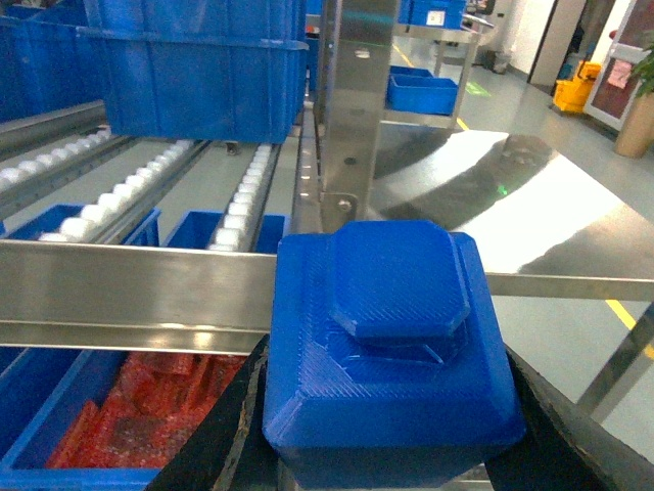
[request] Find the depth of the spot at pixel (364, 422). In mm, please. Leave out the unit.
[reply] 67
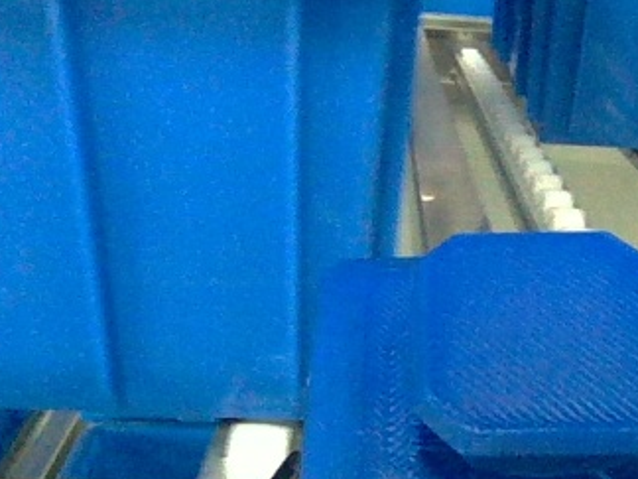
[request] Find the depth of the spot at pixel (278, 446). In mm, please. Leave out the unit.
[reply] 289
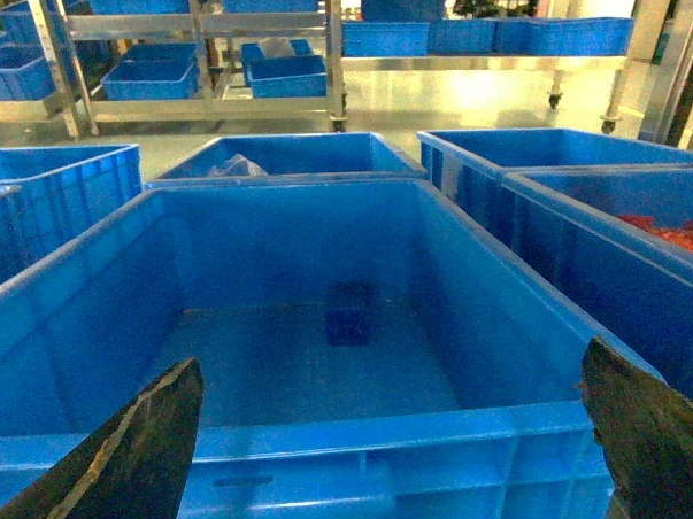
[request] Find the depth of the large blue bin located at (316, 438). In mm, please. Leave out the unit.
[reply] 148
